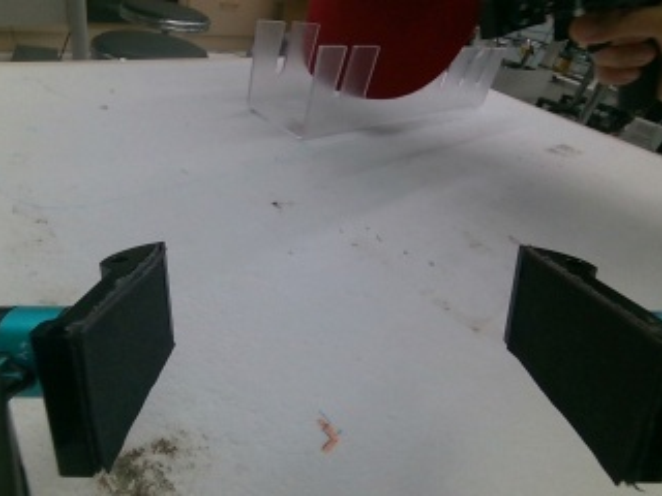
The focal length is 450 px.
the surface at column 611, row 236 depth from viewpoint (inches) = 12.7
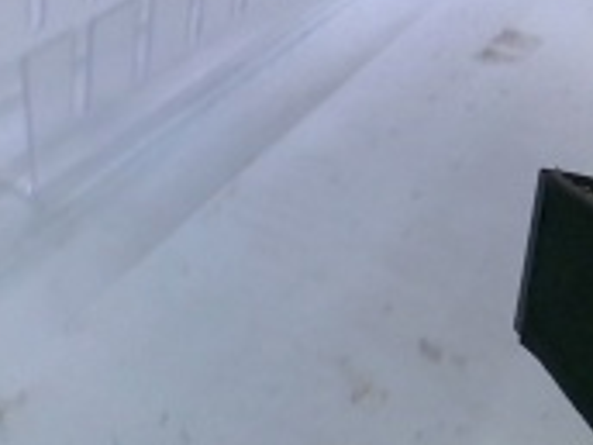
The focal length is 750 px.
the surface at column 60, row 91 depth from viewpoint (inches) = 10.8
